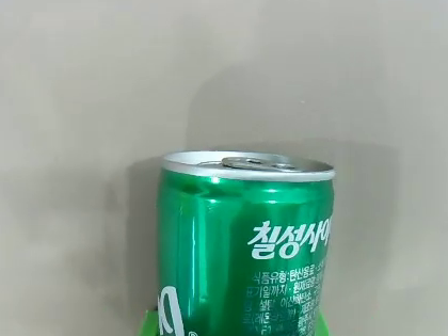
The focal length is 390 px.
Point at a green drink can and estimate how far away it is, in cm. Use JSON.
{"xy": [245, 217], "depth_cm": 9.4}
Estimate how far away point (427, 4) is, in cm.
12.5
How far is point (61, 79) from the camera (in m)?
0.121
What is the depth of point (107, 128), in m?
0.127
